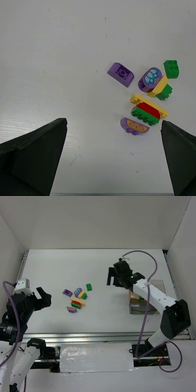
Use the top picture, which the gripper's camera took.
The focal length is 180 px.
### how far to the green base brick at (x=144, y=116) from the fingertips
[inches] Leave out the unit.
10.2

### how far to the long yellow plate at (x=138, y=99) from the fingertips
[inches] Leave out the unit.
10.5

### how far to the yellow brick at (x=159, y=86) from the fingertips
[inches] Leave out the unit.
12.0

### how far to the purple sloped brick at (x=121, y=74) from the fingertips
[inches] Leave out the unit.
11.1

